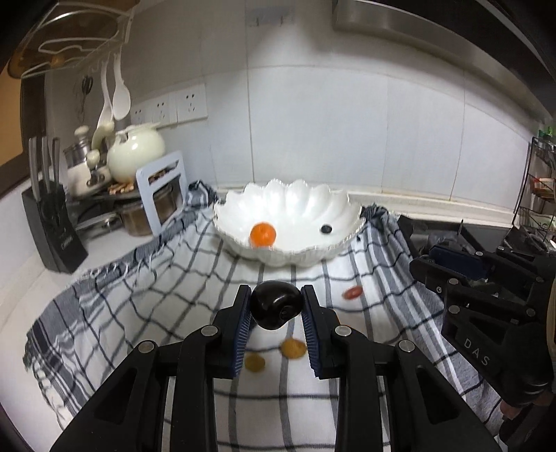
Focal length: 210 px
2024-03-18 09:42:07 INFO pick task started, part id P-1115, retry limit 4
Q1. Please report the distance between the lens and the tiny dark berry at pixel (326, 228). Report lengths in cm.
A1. Roughly 41.8 centimetres.

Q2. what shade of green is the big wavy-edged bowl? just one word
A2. white

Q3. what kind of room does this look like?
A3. a kitchen

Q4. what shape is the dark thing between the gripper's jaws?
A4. round, like a ball

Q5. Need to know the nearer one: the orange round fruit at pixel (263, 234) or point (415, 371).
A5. Point (415, 371).

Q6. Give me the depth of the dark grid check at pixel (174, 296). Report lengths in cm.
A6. Roughly 29.9 centimetres.

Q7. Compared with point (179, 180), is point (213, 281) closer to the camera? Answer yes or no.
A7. Yes.

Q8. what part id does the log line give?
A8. the part id in the log is P-1115.

